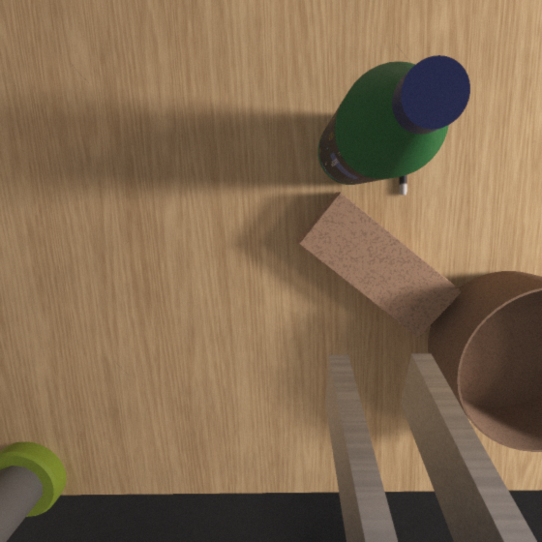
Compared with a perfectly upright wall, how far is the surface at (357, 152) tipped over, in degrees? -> 27 degrees
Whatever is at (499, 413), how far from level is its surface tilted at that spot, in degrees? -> 87 degrees
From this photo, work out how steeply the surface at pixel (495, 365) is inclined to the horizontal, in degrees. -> 0 degrees
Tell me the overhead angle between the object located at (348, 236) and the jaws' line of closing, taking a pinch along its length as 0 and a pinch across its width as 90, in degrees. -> 39 degrees
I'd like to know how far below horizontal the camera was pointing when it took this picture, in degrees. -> 78 degrees
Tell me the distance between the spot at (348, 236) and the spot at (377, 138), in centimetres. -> 14.6 cm
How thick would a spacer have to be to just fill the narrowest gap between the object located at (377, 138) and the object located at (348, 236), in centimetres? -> 0.9 cm
